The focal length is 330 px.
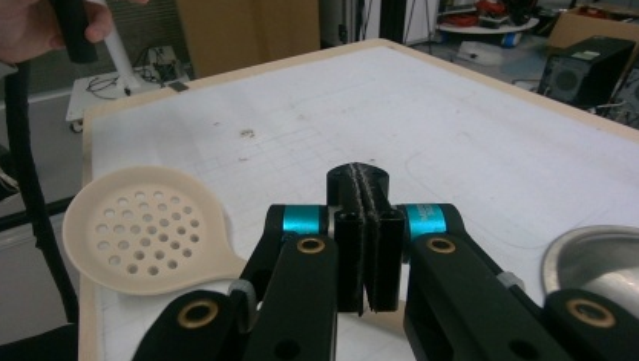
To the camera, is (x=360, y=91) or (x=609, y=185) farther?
(x=360, y=91)

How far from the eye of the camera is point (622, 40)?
1.435 meters

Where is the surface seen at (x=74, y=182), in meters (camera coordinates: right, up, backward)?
(-1.094, -0.010, -1.478)

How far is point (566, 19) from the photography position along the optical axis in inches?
80.28

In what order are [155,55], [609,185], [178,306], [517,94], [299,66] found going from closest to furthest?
[178,306], [609,185], [517,94], [299,66], [155,55]

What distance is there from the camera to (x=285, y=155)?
0.357 m

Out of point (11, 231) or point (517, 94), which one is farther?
point (11, 231)

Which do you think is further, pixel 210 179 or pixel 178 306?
pixel 210 179

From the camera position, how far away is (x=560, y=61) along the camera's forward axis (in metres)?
1.349

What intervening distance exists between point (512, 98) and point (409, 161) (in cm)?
20.7

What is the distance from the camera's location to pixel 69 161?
162.0cm

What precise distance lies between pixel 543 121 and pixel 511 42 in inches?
100.70

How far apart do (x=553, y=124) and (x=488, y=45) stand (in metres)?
2.473

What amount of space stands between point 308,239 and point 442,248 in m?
0.026

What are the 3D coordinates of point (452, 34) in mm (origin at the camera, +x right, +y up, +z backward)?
(1043, 1146, -2588)

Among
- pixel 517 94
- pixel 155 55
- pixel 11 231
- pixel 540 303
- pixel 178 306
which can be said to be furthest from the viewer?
pixel 155 55

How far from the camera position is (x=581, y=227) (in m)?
0.248

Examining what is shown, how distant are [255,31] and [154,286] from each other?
1796mm

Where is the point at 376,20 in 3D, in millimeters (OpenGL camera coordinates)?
(263, 743, -1536)

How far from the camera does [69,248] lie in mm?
203

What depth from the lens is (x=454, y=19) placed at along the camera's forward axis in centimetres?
247.9

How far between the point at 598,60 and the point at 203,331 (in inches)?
67.61

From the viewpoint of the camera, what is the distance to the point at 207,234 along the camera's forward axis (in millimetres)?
262
